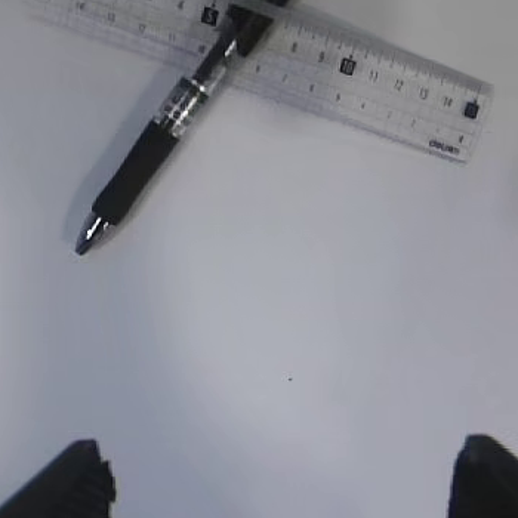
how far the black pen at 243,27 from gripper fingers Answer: Approximately 176 mm
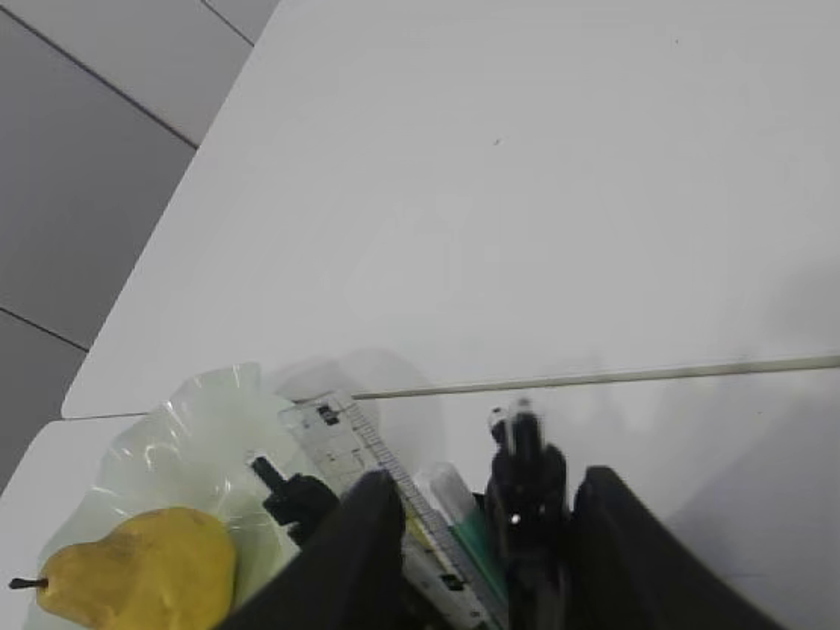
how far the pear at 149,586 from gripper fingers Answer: Approximately 287 mm
